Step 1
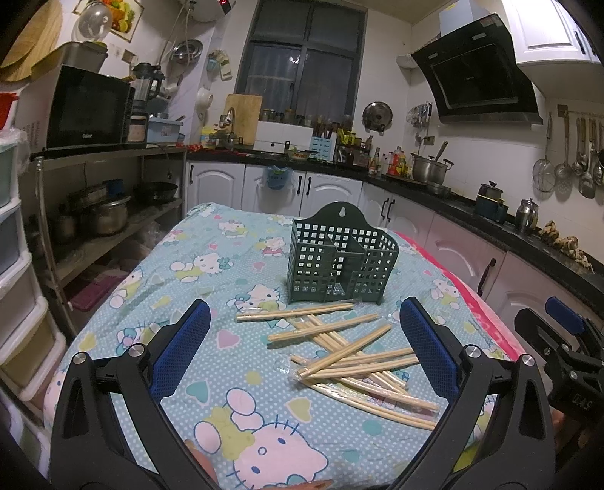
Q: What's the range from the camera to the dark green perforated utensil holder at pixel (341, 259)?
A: Roughly 39.3 cm.
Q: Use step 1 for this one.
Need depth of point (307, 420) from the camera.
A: Roughly 18.2 cm.
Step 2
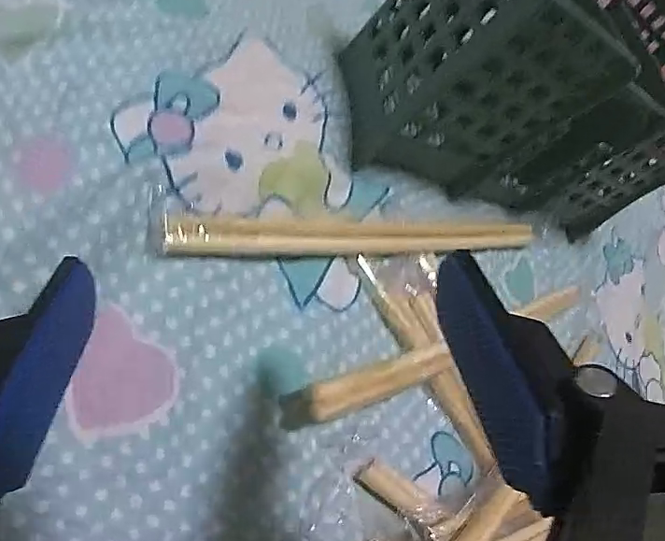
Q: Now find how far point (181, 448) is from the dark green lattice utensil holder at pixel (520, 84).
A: Roughly 16.8 cm.
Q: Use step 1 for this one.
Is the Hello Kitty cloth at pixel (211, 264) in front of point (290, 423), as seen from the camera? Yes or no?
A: No.
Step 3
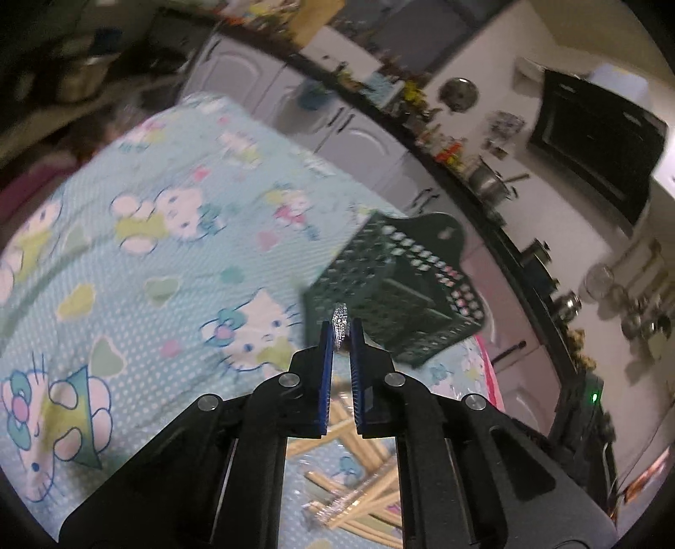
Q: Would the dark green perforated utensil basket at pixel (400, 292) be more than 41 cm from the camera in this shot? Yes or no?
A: No.
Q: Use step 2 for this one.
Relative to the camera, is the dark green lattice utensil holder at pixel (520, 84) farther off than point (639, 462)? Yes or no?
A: Yes.
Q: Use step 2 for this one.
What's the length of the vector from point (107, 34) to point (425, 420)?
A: Roughly 18.0 cm.
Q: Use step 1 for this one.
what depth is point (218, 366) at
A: Roughly 22.7 cm.
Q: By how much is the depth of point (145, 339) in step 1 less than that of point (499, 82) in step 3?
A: 115.7 cm.
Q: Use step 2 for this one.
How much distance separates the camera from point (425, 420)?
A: Roughly 20.7 cm.
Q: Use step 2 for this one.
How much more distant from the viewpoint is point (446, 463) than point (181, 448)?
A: Roughly 5.6 cm.
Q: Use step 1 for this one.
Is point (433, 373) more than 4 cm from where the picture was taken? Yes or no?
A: Yes.
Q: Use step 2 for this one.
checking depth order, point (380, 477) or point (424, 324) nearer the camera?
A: Point (380, 477).
